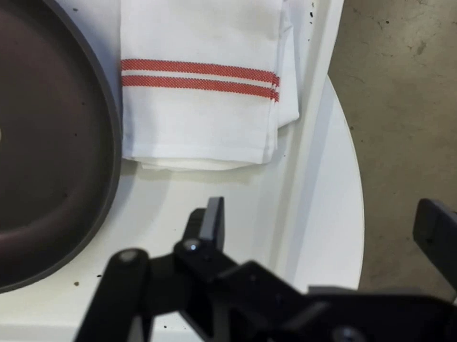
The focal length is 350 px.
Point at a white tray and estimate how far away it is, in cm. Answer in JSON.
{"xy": [31, 314], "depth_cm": 41.2}
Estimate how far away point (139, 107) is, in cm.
32.8
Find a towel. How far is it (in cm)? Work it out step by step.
Pixel: (208, 49)
Edge pixels: (122, 85), (295, 83)
Size in pixels = √((295 − 122)² + (85 − 83)²) = 173 px
Actual size ≈ 16.1 cm
Distance = focal length × actual size ÷ size in pixels = 350 × 16.1 ÷ 173 = 32.6 cm
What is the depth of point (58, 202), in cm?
36.3
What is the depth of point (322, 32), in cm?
30.7
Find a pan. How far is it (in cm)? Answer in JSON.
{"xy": [35, 129], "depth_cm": 33.7}
